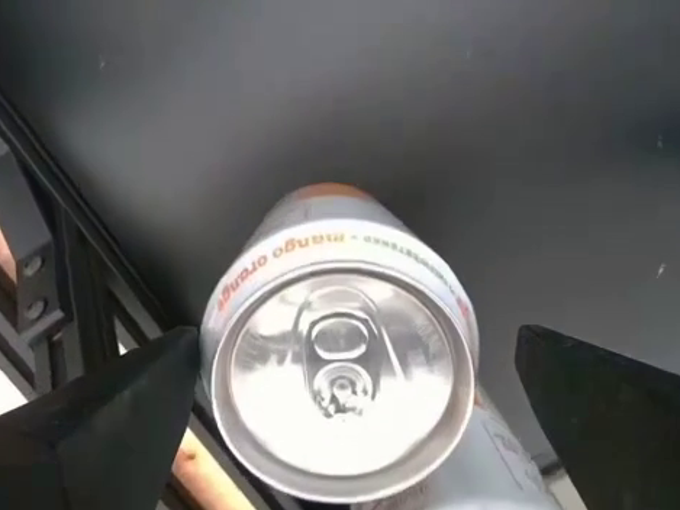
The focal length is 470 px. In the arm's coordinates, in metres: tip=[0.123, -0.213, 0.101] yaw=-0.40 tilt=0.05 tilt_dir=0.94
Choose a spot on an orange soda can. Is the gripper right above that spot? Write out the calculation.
Orange soda can: pixel (340, 380)
Where the gripper would land: (357, 347)
Gap right in the picture ≈ -0.005 m
Gap up in the picture ≈ -0.001 m
Picture right, in the arm's axes = (cos(yaw), sin(yaw)) = (cos(-0.40), sin(-0.40)) = (0.921, -0.389)
Picture up, in the arm's axes = (-sin(yaw), cos(yaw)) = (0.389, 0.921)
Move = gap right * picture right + gap up * picture up = -0.005 * (0.921, -0.389) + (-0.001) * (0.389, 0.921) = (-0.005, 0.001) m
Goal = tip + move = (0.123, -0.213) + (-0.005, 0.001) = (0.118, -0.212) m
Distance to move = sqrt((-0.005)^2 + 0.001^2) = 0.005 m
Lined up (within 0.02 m)? 0.005 < 0.02, so yes
